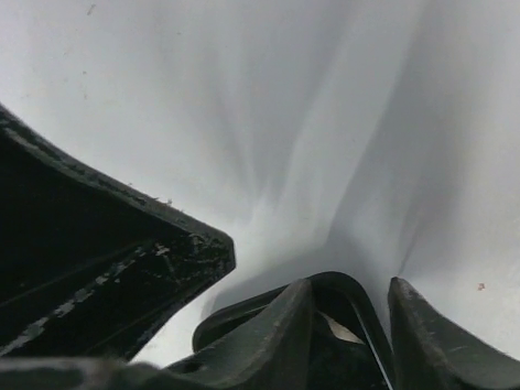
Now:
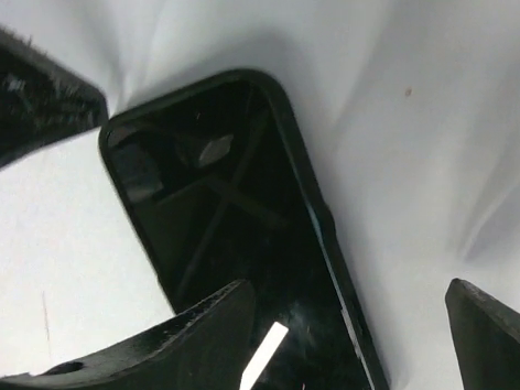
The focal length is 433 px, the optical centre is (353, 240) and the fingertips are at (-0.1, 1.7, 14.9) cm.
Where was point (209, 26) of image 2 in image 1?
[289, 238]
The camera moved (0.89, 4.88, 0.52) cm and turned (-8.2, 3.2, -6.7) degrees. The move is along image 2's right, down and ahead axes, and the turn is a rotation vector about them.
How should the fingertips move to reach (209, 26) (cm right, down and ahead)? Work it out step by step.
Match in image 1: (289, 238)
Lens distortion: small
Without the rotation = (289, 238) rotated by (8.2, -3.2, 6.7) degrees = (267, 166)
Parallax in y = 166 - 26 = 140 px
Pixels from centre = 166 - 240 = -74 px
Depth = (focal length × move down - pixels from centre × move ahead) / parallax = (433 × 4.88 - (-74) × 0.52) / 140 = (2113.04 - (-38.48)) / 140 = 2151.52 / 140 = 15.4 cm
Right of the camera = (x - centre x) × depth / focal length = (209 - 353) × 15.4 / 433 = -5.1 cm
Down from the camera = (y - centre y) × depth / focal length = (26 - 240) × 15.4 / 433 = -7.6 cm
From the fingertips = (right, down, depth) - fingertips = (-5.1, -7.6, 15.4) - (-0.1, 1.7, 14.9) = (-5.0, -9.3, 0.5) cm
Between the fingers? no
